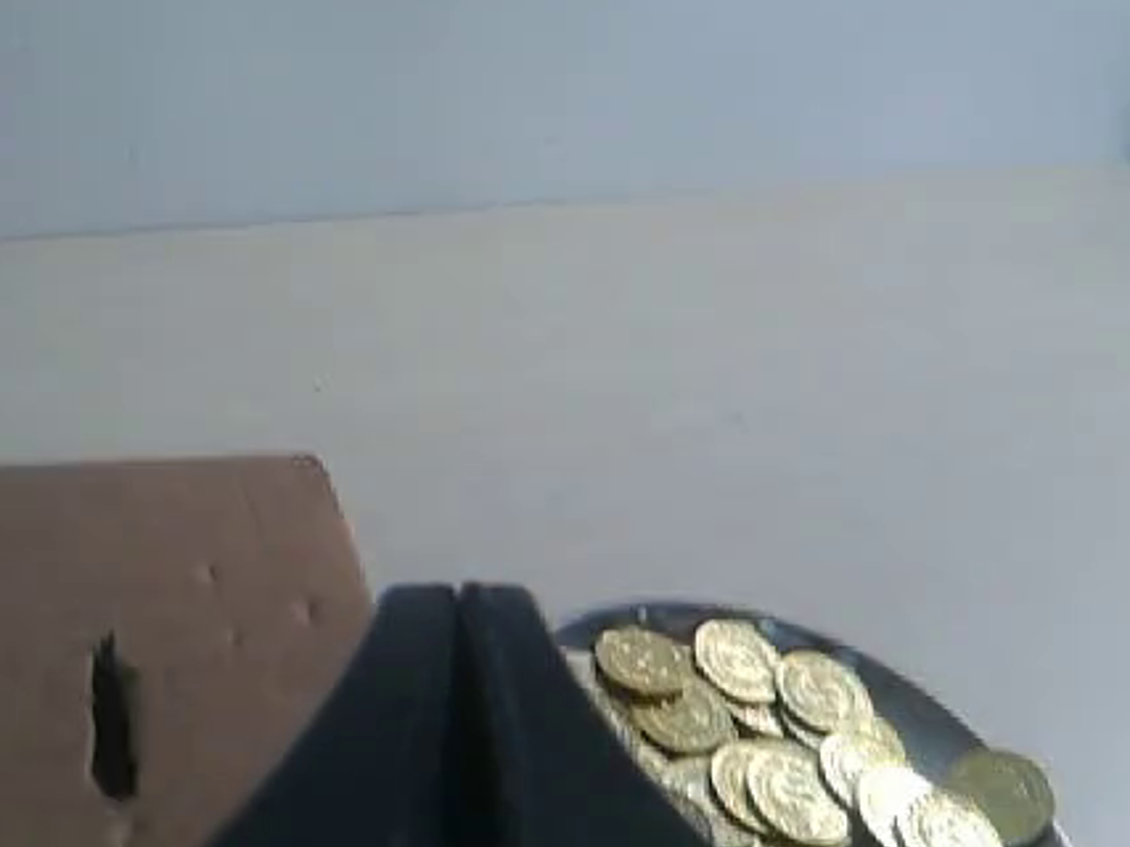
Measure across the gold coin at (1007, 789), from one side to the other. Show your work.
Real span ≈ 2.4 cm
Edges: (985, 812), (1034, 763)
Span in the image = √((1034 - 985)² + (812 - 763)²) = 69 px
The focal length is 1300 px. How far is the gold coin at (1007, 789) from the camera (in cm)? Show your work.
Depth = focal length × real span / span in the image = 1300 × 2.4 / 69 = 45.2 cm
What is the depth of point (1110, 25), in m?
0.962
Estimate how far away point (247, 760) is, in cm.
27.7
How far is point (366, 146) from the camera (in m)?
0.721
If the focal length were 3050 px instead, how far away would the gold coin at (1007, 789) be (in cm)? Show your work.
Depth = focal length × real span / span in the image = 3050 × 2.4 / 69 = 106.1 cm
